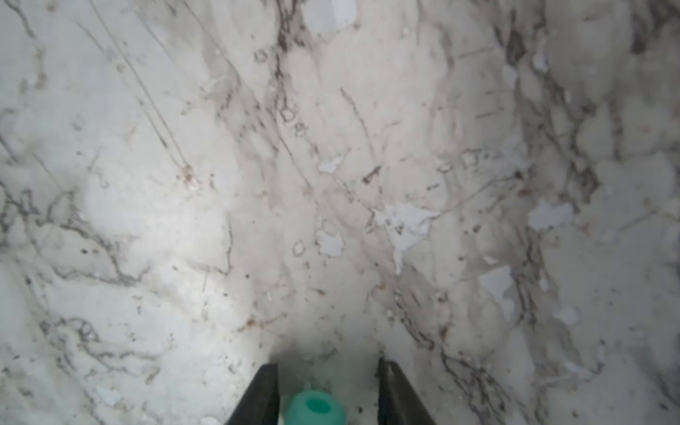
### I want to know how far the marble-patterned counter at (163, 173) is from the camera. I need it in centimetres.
8.2 cm.

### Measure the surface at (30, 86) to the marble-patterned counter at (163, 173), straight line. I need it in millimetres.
39 mm.

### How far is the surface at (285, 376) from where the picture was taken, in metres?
0.097 m.

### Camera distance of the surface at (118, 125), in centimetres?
7.9 cm.

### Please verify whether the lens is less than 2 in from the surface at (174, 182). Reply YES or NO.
NO.

